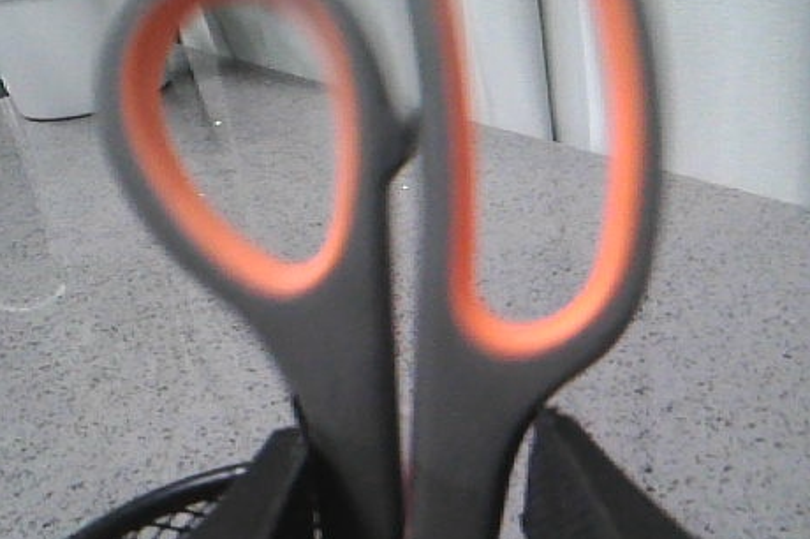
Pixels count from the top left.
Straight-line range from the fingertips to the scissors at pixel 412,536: 0.6 inches.
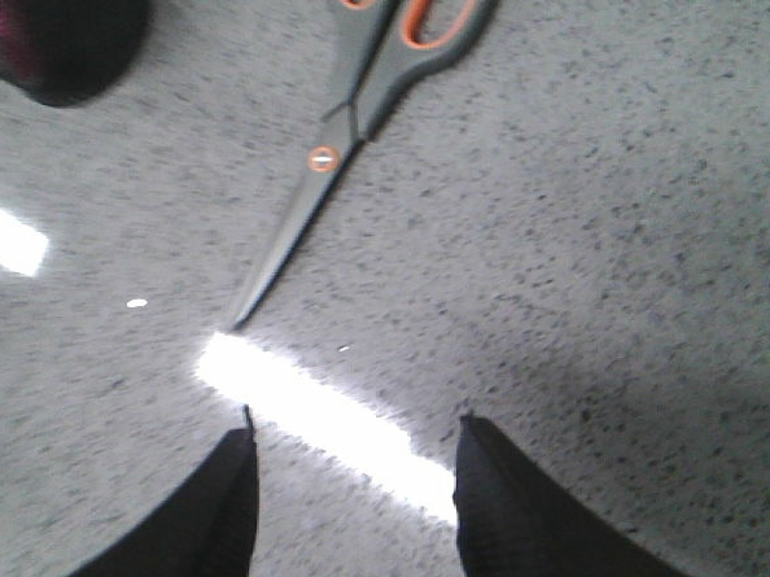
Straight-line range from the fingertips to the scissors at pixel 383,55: 7.4 inches.
